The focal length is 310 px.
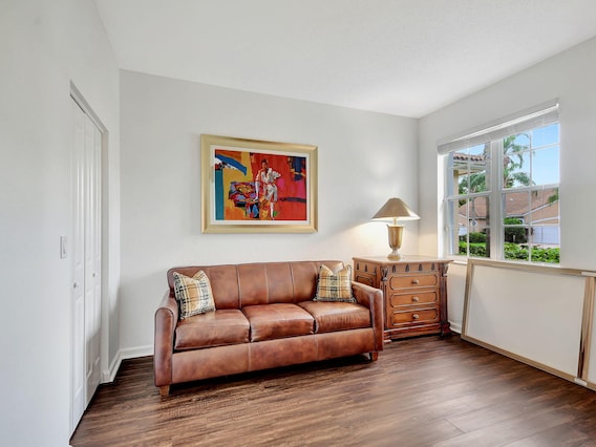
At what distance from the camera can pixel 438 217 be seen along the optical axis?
4028 millimetres

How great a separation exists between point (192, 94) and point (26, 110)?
215 centimetres

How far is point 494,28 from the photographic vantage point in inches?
93.6

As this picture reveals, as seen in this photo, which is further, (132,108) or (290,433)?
(132,108)

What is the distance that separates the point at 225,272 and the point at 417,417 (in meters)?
1.98

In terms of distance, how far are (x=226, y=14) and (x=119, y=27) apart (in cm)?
87

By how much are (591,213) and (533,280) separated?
0.72m

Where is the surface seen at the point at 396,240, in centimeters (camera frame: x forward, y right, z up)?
(375, 117, -21)

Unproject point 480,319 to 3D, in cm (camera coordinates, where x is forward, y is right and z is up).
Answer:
(335, 194, -102)

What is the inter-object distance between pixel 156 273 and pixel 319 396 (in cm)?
190

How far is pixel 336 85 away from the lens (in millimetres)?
3308

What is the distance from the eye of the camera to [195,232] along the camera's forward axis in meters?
3.21

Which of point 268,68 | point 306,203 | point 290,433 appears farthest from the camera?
point 306,203

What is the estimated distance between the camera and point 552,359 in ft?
8.81

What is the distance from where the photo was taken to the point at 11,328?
1.10m

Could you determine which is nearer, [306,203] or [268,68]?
[268,68]

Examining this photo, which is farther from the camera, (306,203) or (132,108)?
(306,203)

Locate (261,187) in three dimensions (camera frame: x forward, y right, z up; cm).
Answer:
(343, -40, 40)

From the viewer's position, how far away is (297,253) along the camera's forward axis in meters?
3.64

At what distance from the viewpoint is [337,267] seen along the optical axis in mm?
3526

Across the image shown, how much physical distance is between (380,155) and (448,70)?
50.2 inches

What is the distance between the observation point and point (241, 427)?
1.91 m

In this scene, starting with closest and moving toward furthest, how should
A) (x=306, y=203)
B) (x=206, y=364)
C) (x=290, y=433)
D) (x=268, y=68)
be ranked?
(x=290, y=433)
(x=206, y=364)
(x=268, y=68)
(x=306, y=203)
